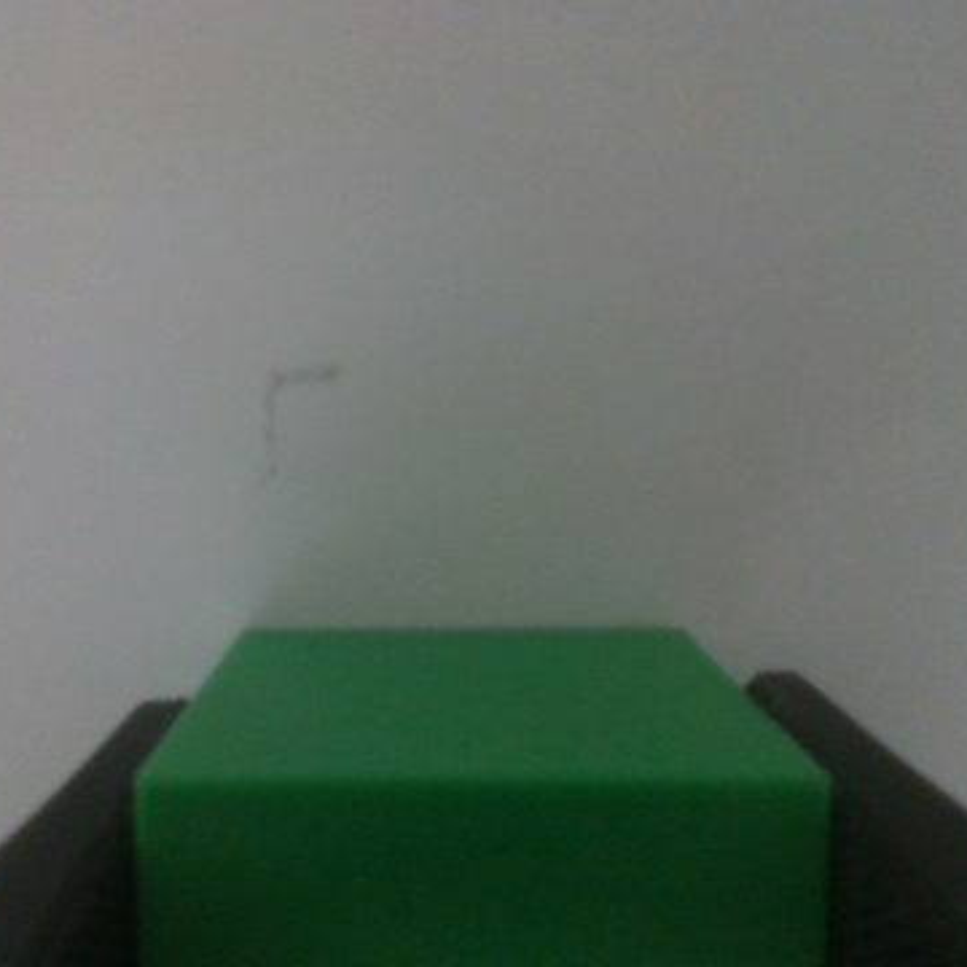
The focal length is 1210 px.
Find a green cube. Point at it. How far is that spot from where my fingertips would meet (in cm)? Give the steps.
Where the fingertips would meet: pixel (489, 781), depth ≈ 11.9 cm
Green cube: pixel (433, 796), depth ≈ 9.5 cm
Ahead = object depth - fingertip depth = 9.5 - 11.9 = -2.4 cm
Right of the fingertips ≈ -0.5 cm
Down from the fingertips ≈ -0.5 cm
Distance = sqrt(ahead^2 + right^2 + down^2) = sqrt((-2.4)^2 + (-0.5)^2 + (-0.5)^2) = 2.5 cm
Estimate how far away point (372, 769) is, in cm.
9.6
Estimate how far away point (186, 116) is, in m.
0.131
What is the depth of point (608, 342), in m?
0.133
